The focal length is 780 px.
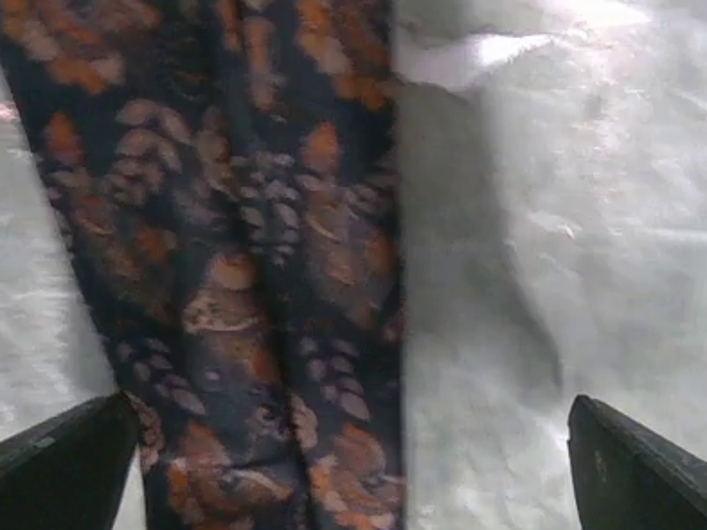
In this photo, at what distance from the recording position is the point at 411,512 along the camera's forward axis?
6.57 inches

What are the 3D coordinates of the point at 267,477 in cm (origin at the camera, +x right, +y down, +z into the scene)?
(-1.7, 4.2, 15.0)

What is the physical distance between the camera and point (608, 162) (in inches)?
5.37

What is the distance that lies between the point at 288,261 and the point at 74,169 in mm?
38

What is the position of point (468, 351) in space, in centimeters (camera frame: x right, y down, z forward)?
(2.2, 1.7, 15.1)

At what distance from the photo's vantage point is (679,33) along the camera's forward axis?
0.420 ft

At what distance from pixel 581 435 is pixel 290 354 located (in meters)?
0.055

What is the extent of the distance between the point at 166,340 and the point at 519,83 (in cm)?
7.6

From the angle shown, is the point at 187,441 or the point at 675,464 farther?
the point at 187,441

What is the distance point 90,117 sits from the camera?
125 millimetres

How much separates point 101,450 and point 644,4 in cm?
11.7

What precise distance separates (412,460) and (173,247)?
6.7 cm

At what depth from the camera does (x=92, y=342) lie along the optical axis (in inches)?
5.73

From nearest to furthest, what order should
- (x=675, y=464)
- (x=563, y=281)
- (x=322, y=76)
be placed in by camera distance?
(x=675, y=464) → (x=322, y=76) → (x=563, y=281)

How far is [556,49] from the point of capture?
5.05 inches

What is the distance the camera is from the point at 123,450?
0.145m

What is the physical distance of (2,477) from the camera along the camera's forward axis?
9.9cm

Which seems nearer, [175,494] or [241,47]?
[241,47]

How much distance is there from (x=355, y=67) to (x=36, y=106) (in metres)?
0.050

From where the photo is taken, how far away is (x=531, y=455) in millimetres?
162

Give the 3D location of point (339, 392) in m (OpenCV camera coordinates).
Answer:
(-0.003, 0.024, 0.147)

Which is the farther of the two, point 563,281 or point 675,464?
point 563,281

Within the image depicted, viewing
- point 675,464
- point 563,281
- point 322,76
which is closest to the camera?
point 675,464
